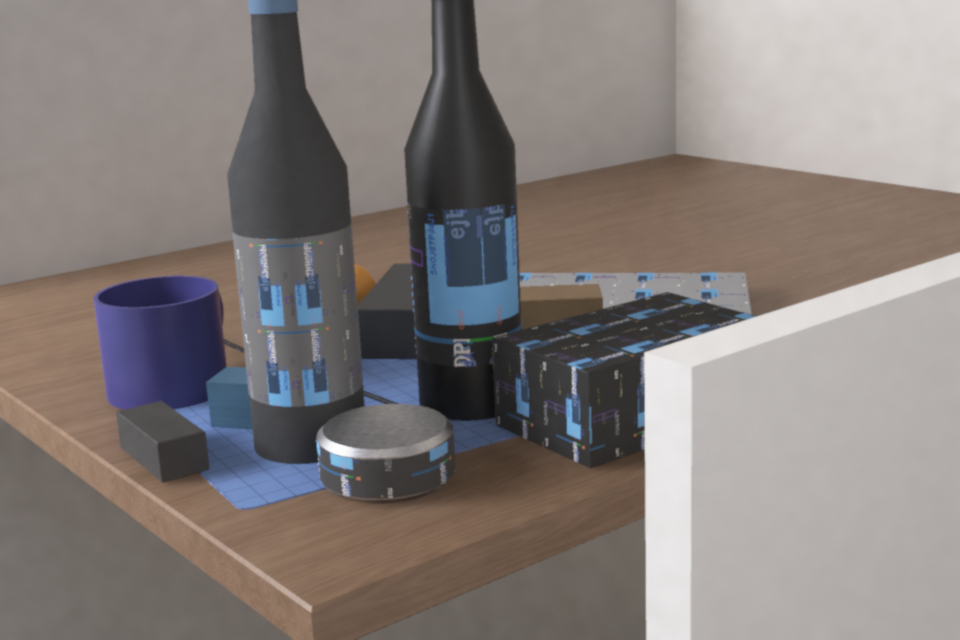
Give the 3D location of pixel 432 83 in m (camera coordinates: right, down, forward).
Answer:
(-0.032, -0.158, 0.862)

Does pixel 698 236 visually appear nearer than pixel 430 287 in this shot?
No

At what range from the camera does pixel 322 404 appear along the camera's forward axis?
0.831 metres

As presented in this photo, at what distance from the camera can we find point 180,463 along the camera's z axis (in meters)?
0.824

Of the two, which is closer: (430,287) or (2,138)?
(430,287)

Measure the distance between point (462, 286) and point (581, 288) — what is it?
0.180 meters

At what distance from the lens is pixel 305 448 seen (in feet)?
2.746

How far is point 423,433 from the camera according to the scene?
2.585 feet

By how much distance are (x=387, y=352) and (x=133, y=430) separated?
249 mm

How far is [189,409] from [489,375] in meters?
0.227

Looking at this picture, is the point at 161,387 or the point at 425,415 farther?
the point at 161,387

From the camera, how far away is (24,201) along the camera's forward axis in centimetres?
132.9

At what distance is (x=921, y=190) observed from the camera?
5.208ft

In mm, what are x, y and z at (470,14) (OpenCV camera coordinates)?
(-6, -201, 851)

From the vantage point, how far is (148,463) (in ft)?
2.738

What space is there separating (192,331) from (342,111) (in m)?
0.655

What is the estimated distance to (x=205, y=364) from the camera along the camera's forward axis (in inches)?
37.66
